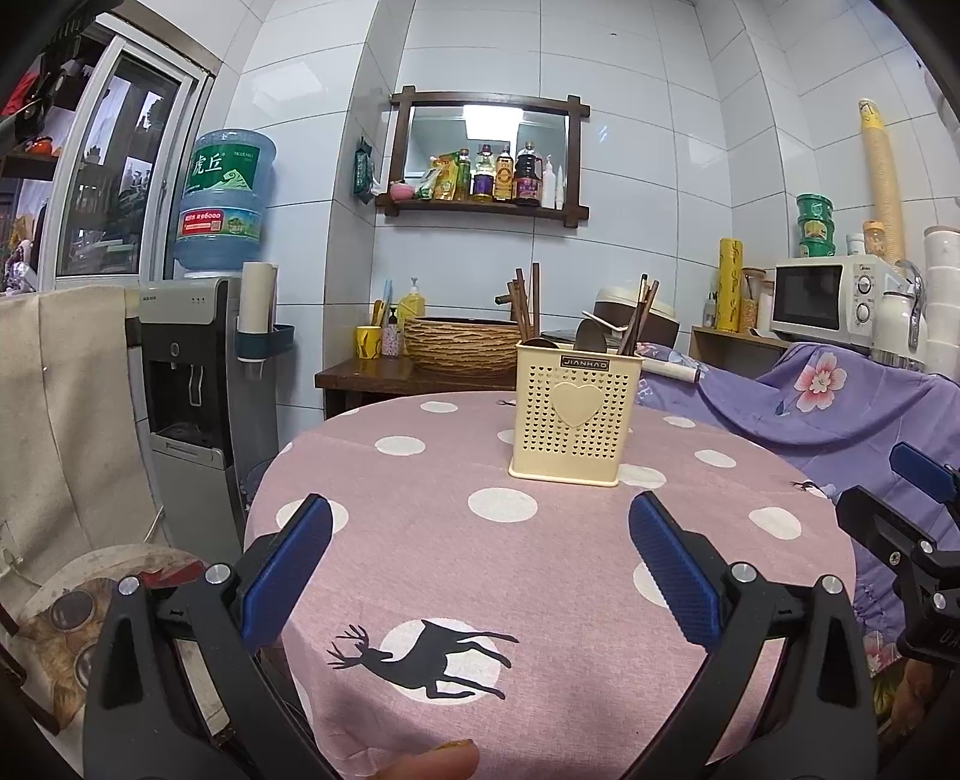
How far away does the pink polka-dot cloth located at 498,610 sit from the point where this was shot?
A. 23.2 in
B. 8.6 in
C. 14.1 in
B. 8.6 in
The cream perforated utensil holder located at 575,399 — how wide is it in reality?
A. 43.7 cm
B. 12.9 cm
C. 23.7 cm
B. 12.9 cm
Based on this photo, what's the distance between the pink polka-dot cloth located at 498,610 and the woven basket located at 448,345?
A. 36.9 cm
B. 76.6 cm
B. 76.6 cm
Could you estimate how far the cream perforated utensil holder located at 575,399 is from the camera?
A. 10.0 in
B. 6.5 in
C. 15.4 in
C. 15.4 in
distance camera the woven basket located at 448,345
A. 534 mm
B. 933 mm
B. 933 mm
